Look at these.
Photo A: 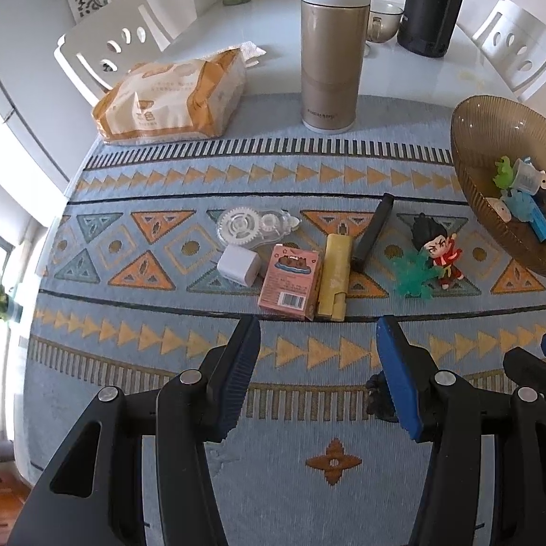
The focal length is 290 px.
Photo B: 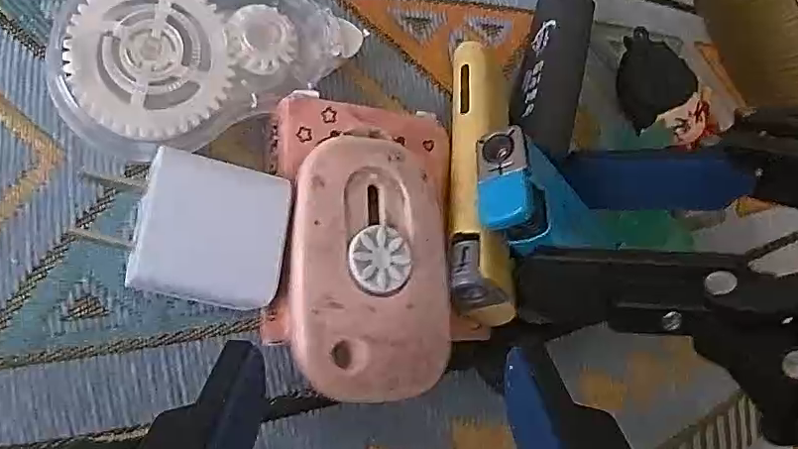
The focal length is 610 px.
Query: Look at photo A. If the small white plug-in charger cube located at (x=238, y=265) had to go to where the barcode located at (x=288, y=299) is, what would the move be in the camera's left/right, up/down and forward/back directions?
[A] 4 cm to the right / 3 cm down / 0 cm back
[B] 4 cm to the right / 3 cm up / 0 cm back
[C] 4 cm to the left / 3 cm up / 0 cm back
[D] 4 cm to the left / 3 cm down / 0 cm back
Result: A
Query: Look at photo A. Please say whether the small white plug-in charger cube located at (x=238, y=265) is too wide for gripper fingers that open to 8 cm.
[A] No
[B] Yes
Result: A
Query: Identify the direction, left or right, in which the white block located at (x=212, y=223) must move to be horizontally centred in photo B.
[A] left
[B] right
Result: B
